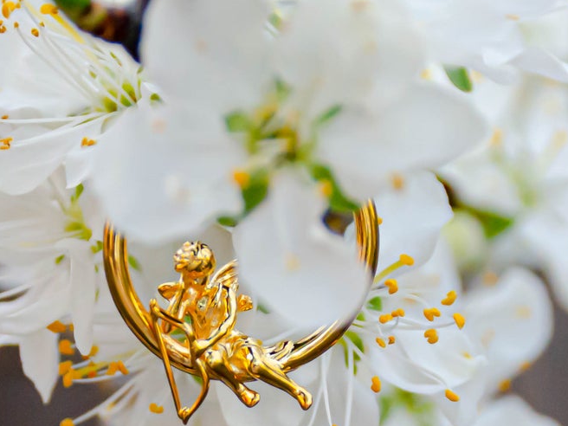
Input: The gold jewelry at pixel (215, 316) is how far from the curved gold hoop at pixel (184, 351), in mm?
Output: Best guess: 3 mm.
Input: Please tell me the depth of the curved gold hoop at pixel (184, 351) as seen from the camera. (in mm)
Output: It's about 99 mm away.
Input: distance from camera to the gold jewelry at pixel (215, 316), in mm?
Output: Roughly 100 mm from the viewpoint.
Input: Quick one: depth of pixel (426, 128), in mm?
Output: Maybe 85 mm.
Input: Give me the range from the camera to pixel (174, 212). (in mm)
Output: Somewhere near 84 mm.
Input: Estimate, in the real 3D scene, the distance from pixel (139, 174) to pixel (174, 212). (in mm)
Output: About 3 mm apart.
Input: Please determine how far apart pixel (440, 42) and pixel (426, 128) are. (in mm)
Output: approx 8 mm
